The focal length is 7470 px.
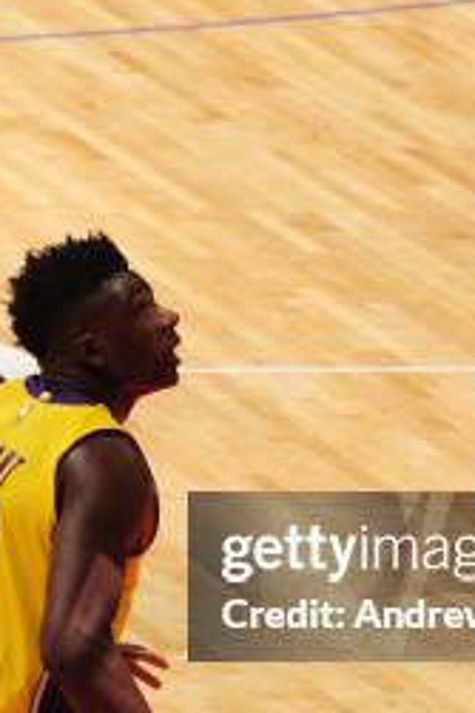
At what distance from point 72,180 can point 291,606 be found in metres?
5.90

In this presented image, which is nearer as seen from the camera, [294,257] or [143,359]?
[143,359]

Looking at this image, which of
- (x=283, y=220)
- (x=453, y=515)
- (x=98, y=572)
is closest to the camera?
(x=98, y=572)

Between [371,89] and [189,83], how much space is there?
0.59m

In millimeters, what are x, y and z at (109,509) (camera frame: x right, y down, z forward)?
(-193, 231, 11253)

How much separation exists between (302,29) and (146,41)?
59 cm

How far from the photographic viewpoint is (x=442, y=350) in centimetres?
2035

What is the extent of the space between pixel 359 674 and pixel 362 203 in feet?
18.1

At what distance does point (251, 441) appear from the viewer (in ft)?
62.5

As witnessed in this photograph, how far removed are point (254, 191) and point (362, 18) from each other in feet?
10.0

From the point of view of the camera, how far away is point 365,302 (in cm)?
2104

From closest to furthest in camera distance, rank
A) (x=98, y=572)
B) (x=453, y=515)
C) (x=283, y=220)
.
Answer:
(x=98, y=572) < (x=453, y=515) < (x=283, y=220)

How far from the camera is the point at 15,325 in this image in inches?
468

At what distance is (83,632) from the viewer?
1104 centimetres

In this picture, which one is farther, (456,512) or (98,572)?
(456,512)

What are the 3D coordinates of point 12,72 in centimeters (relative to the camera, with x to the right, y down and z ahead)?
(-73, -93, 2434)

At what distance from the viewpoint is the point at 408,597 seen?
732 inches

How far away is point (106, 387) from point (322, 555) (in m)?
5.91

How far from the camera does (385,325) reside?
68.0 feet

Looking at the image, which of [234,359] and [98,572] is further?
[234,359]

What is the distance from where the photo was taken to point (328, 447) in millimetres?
19007

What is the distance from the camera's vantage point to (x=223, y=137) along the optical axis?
76.6 ft

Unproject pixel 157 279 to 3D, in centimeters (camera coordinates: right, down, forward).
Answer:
(-22, -22, 2108)
